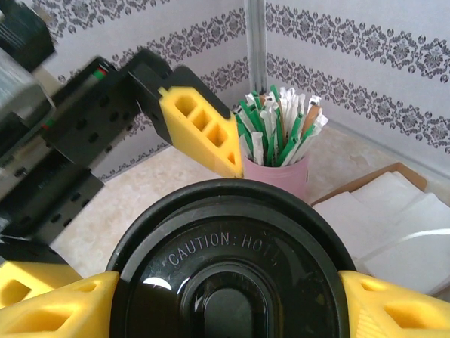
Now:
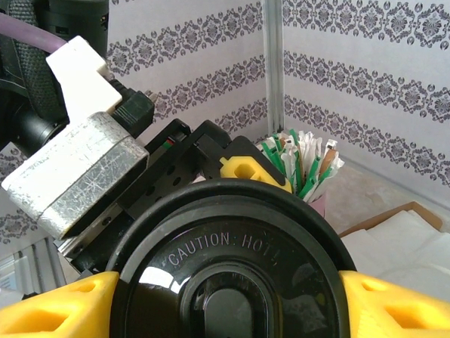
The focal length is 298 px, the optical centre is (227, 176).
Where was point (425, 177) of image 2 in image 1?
[411, 137]
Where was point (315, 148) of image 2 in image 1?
[298, 105]
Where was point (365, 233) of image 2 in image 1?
[348, 195]
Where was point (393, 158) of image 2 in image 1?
[379, 118]
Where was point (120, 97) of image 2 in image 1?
moved
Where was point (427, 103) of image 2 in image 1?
[417, 58]
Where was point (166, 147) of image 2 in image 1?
[98, 77]
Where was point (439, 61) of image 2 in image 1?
[432, 8]
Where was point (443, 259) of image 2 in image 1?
[427, 219]
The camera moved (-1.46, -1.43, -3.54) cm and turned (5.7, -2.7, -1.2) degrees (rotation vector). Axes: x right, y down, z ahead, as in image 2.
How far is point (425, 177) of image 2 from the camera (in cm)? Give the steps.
In image 1: (411, 137)
Lens distortion: small
Without the rotation = (411, 137) rotated by (-5.7, 2.7, 1.2) degrees = (430, 170)
Parallax in y = 170 − 177 = -7 px, too small to triangulate
Depth by eye ≈ 65.8 cm
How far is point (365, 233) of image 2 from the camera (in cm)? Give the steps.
In image 1: (348, 195)
Lens distortion: small
Without the rotation = (348, 195) rotated by (-5.7, 2.7, 1.2) degrees = (366, 229)
Parallax in y = 229 − 233 = -4 px, too small to triangulate
Depth by eye ≈ 54.4 cm
